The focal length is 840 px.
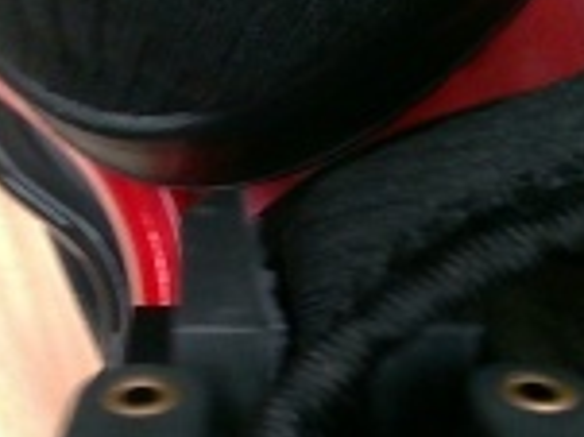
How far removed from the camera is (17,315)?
447 mm

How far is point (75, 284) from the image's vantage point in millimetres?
443

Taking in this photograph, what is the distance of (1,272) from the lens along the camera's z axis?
0.448 metres

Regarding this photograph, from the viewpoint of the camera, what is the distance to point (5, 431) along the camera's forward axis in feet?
1.437

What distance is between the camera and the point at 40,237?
0.455m

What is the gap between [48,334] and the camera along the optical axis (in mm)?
450

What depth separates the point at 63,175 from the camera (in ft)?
1.158

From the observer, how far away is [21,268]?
451mm

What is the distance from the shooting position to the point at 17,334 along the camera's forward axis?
44.6 centimetres

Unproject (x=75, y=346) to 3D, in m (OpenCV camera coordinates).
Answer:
(-0.119, 0.070, 0.452)
